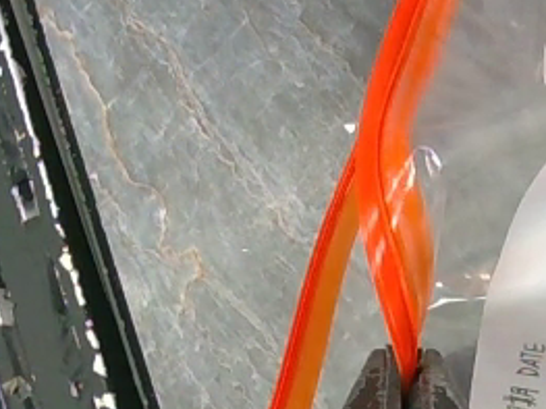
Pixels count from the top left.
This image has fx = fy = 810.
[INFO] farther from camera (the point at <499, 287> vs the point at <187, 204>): the point at <187, 204>
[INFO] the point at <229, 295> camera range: 0.34 m
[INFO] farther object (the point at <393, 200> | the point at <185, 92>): the point at <185, 92>
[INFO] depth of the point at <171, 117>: 0.36 m
